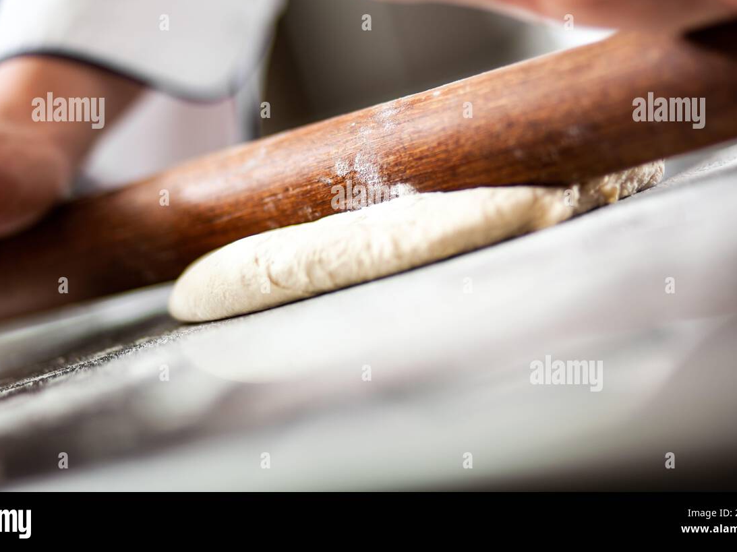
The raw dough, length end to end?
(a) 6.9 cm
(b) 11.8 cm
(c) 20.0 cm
(c)
